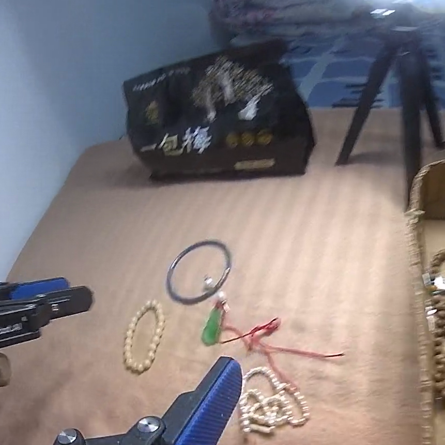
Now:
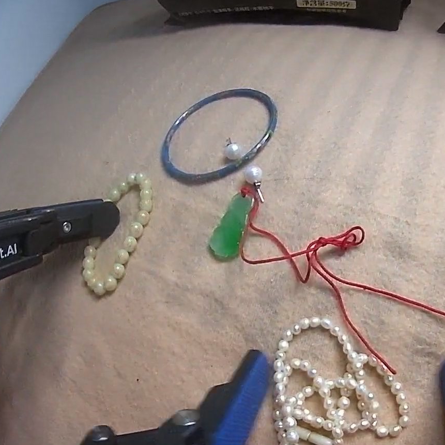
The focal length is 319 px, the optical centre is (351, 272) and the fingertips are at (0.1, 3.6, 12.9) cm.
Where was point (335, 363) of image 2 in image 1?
[269, 389]
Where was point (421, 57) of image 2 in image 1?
[319, 194]
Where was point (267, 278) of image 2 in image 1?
[233, 350]
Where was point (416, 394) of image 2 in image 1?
[312, 401]
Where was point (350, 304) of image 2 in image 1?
[274, 359]
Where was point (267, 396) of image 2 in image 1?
[236, 408]
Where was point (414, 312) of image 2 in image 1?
[308, 358]
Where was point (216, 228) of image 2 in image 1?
[205, 327]
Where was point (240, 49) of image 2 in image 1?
[205, 206]
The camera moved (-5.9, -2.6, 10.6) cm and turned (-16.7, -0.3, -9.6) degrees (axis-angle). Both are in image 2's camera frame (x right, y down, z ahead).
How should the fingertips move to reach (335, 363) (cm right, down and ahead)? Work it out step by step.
In image 1: (269, 389)
Lens distortion: too large to triangulate
Depth ≈ 11.6 cm
Right of the camera = (x - centre x) × depth / focal length = (335 - 351) × 11.6 / 319 = -0.6 cm
Down from the camera = (y - centre y) × depth / focal length = (363 - 272) × 11.6 / 319 = 3.3 cm
Offset = (right, down, depth) - fingertips = (-0.6, 3.3, 11.6) - (0.1, 3.6, 12.9) = (-0.7, -0.3, -1.3) cm
Is that point where the fingertips would close? yes
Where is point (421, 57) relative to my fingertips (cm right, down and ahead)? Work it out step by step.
In image 1: (319, 194)
Lens distortion: too large to triangulate
Depth ≈ 17.7 cm
Right of the camera ≈ 4.7 cm
Down from the camera ≈ -14.7 cm
Offset = (right, down, depth) - fingertips = (4.7, -14.7, 17.7) - (0.1, 3.6, 12.9) = (4.6, -18.3, 4.8) cm
Is that point where the fingertips would close? no
